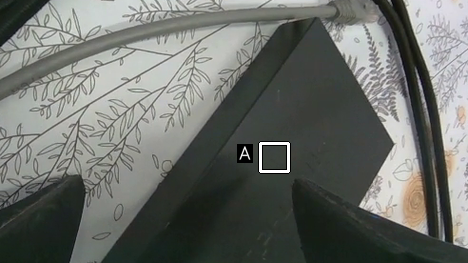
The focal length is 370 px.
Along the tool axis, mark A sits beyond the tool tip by 2.5 cm.
